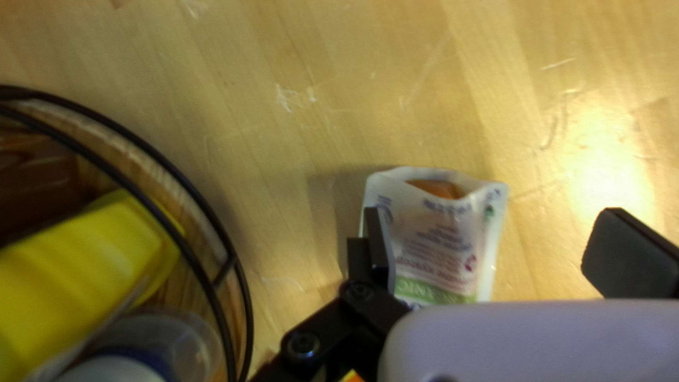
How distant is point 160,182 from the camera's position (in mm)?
171

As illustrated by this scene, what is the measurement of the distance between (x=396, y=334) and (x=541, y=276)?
0.159 metres

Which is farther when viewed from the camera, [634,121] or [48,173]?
[634,121]

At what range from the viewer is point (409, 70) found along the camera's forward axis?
0.580 feet

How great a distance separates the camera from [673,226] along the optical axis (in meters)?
0.193

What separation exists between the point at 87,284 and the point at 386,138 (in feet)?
0.445

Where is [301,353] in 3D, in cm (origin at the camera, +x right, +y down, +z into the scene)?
(-0.9, 3.9, 9.2)

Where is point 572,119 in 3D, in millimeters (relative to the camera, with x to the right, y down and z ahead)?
(114, -38, 181)

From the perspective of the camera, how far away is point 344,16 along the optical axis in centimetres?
17.2

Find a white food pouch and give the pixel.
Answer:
(446, 244)

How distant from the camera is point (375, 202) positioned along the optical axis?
0.176 metres

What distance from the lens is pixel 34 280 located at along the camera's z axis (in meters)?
0.103

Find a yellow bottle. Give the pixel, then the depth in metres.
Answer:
(77, 276), 0.113 metres

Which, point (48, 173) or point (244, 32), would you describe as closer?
point (48, 173)

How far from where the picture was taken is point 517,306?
3.18 inches

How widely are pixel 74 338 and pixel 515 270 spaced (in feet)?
0.644

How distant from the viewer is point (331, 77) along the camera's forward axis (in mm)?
178

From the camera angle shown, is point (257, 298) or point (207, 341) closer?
point (207, 341)

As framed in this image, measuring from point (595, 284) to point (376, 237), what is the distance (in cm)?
9.2
